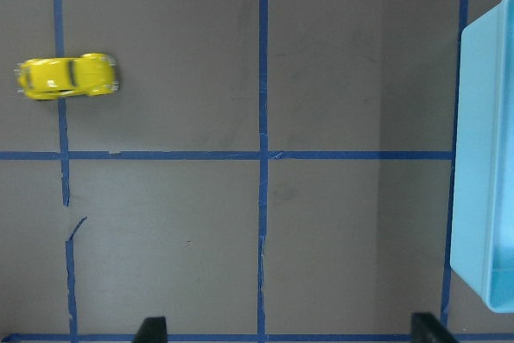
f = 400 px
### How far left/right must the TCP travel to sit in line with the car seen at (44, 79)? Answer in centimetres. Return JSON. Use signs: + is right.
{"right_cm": -25.4}

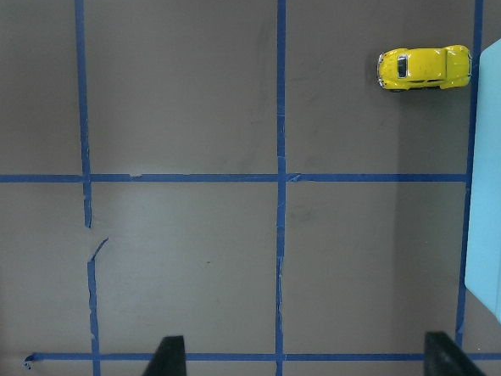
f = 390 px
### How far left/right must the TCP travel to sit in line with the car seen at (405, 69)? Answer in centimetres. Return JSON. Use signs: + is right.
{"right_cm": 13.9}

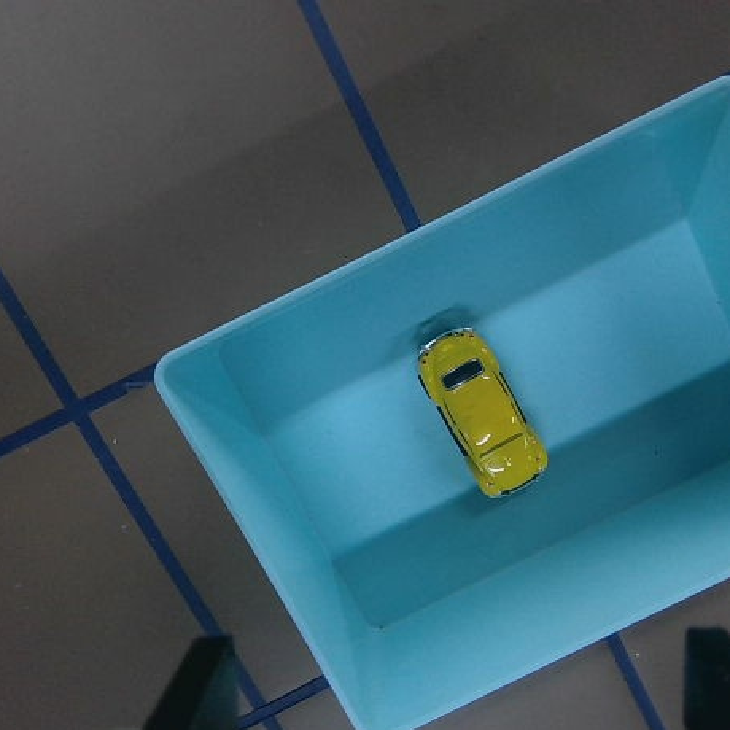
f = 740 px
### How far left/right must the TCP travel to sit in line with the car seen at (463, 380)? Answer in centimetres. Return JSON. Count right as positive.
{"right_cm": 2.4}

